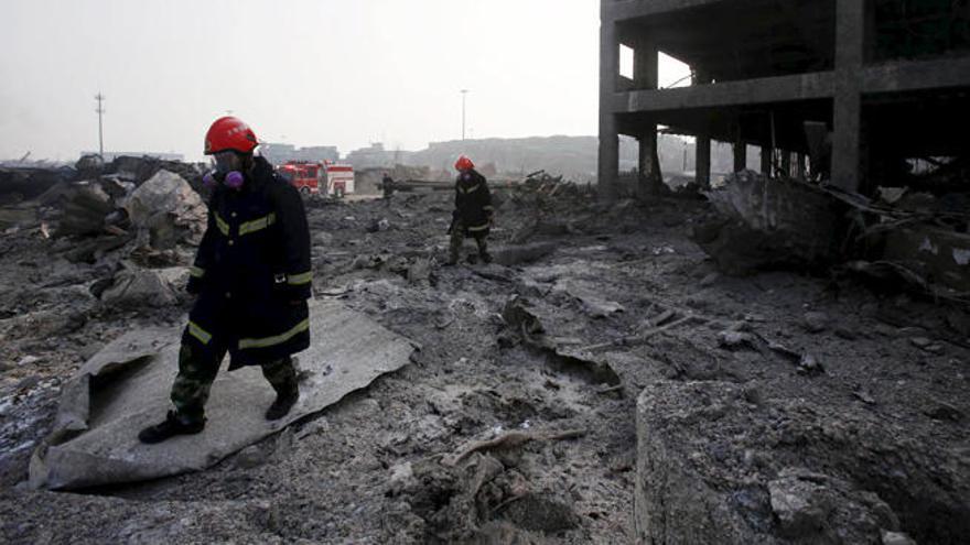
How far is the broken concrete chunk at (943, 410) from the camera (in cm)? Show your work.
Edge pixels: (926, 410), (965, 416)
Physical size ≈ 25.0 cm
Apparent size = √((965 − 926)² + (416 − 410)²) = 39 px
Focal length ≈ 600 px
Depth = focal length × physical size / apparent size = 600 × 25.0 / 39 = 384.6 cm
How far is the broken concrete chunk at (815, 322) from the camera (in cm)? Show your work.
Edge pixels: (801, 322), (829, 322)
Physical size ≈ 26.6 cm
Apparent size = 829 − 801 = 28 px
Depth = focal length × physical size / apparent size = 600 × 26.6 / 28 = 570.0 cm
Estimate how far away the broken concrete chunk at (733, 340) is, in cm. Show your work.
Edge pixels: (717, 338), (753, 341)
Physical size ≈ 31.2 cm
Apparent size = √((753 − 717)² + (341 − 338)²) = 36 px
Depth = focal length × physical size / apparent size = 600 × 31.2 / 36 = 520.0 cm
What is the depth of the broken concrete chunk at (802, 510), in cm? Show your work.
Edge pixels: (770, 506), (830, 506)
Physical size ≈ 16.0 cm
Apparent size = 830 − 770 = 60 px
Depth = focal length × physical size / apparent size = 600 × 16.0 / 60 = 160.0 cm
